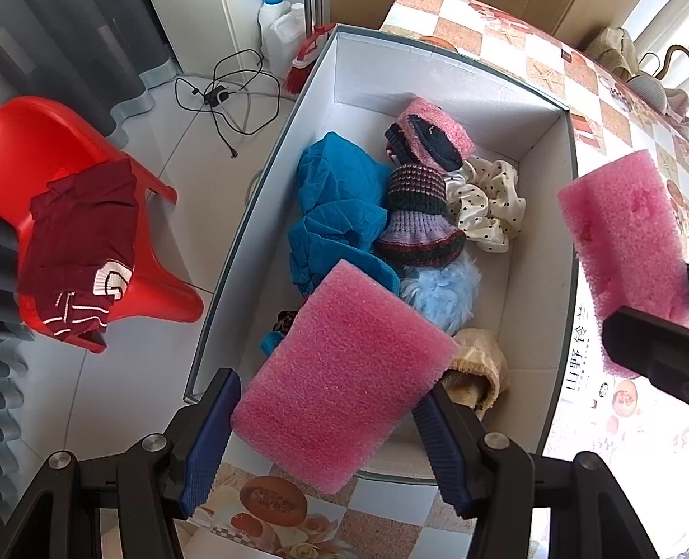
Of the two, the white open box seen at (445, 74) and the pink foam block seen at (343, 375), which one is farther back?
Answer: The white open box
Check whether the distance from the camera to the knit hat seen at (420, 218) is below 10 cm. Reply YES or NO.
Answer: NO
dist the knit hat seen at (420, 218) to the blue cloth seen at (333, 197)?
Answer: 6.2 cm
Could you check if the blue cloth seen at (333, 197) is closer to the camera than 9 cm? Reply YES or NO.
Answer: NO
Can you measure the white open box seen at (445, 74) to the dotted scrunchie seen at (486, 202)?
Answer: 11.2 cm
Estimate the distance from the camera to point (192, 487).
Answer: 6.5 cm
